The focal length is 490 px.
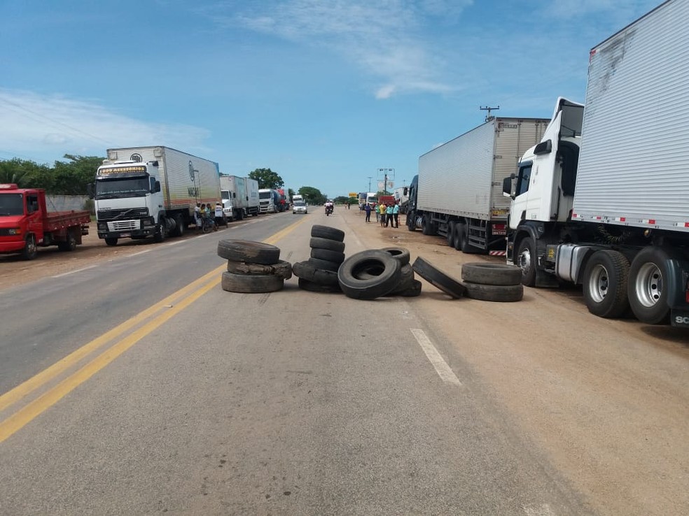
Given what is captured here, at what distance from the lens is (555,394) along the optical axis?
4551mm

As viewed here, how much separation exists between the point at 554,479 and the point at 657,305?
4.60 m

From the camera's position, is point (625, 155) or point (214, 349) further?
point (625, 155)

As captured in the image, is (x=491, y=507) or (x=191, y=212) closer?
(x=491, y=507)

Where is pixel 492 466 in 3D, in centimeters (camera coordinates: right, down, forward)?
(98, 138, 328)

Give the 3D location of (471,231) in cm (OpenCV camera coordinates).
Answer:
(462, -95, 1795)

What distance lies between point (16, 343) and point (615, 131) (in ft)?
29.8

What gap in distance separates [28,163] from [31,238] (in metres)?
54.7

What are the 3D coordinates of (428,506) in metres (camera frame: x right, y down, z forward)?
(0.49, 1.44, 2.86)

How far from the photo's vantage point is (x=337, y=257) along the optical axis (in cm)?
940

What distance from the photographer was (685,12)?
621 centimetres

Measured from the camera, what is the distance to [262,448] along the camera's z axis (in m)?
3.49

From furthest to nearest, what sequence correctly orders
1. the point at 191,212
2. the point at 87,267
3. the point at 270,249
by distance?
the point at 191,212, the point at 87,267, the point at 270,249

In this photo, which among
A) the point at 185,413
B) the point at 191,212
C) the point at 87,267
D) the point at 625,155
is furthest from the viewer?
the point at 191,212

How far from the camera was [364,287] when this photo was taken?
339 inches

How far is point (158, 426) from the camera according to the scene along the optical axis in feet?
12.5

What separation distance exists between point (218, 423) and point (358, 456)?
46.5 inches

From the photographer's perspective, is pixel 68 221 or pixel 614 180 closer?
pixel 614 180

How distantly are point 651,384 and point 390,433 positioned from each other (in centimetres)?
301

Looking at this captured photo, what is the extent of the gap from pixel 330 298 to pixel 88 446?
562cm

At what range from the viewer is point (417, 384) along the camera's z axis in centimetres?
471

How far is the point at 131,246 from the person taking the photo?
2206 cm

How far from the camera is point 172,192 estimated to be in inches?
1010
